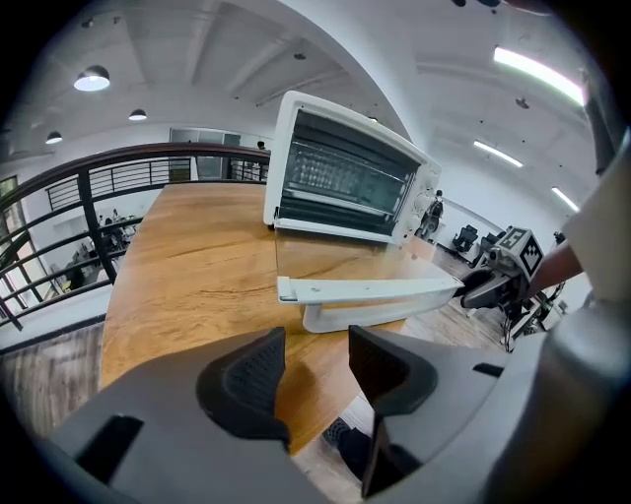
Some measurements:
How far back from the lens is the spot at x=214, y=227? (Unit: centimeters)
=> Approximately 28.0 centimeters.
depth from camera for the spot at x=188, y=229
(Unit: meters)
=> It's about 0.252 meters away.
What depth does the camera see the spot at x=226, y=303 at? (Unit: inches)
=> Estimated at 5.8 inches.
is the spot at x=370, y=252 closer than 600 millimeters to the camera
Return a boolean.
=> True
